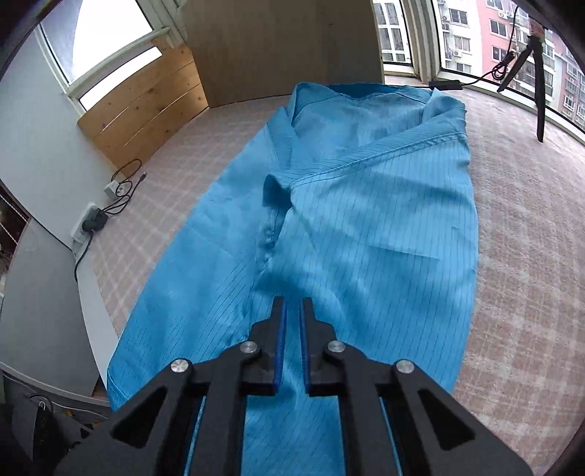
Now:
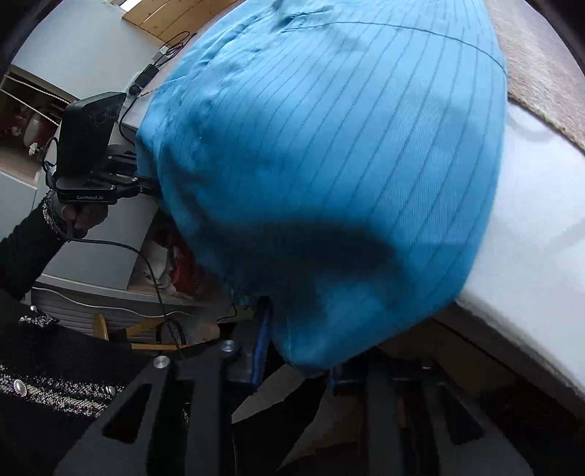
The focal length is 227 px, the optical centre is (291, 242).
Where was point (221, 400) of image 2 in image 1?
on the gripper
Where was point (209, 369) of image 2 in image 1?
on the gripper
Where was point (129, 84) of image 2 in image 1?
[81, 218]
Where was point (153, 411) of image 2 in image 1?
on the gripper
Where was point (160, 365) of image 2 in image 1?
on the gripper
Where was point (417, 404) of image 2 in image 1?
on the gripper
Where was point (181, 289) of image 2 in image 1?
hidden
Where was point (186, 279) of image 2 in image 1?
hidden
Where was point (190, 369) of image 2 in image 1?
on the gripper
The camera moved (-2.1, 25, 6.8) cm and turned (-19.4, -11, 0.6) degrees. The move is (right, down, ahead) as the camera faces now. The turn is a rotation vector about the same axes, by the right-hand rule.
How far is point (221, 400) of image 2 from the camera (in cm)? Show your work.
In image 1: it moves with the camera, so can't triangulate
Depth by eye ≈ 4.8 cm
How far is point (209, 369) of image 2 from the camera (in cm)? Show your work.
In image 1: it moves with the camera, so can't triangulate
Depth by eye ≈ 6.0 cm
